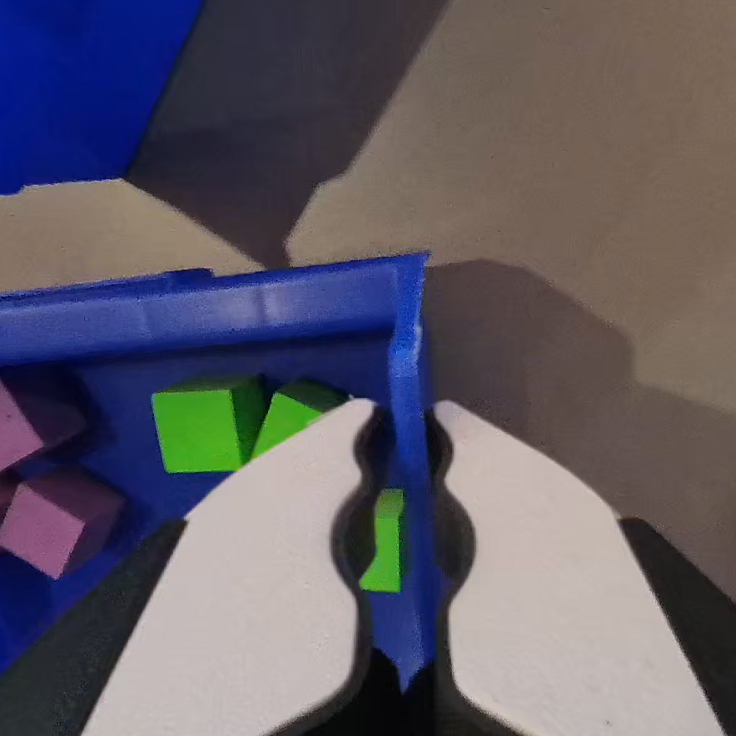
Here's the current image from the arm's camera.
Prompt: Please tell me whether the blue bin located at column 94, row 319 or pixel column 271, row 635 is farther from the camera.
Response: the blue bin located at column 94, row 319

Prompt: For this image, determine the depth of pixel column 574, row 574.
Response: approx. 81mm

Prompt: Say how far pixel column 583, row 238 is from the blue bin located at column 94, row 319.
Response: approx. 133mm

Prompt: I'd like to know the distance between pixel column 271, row 635 and pixel column 176, row 525.
Response: approx. 27mm

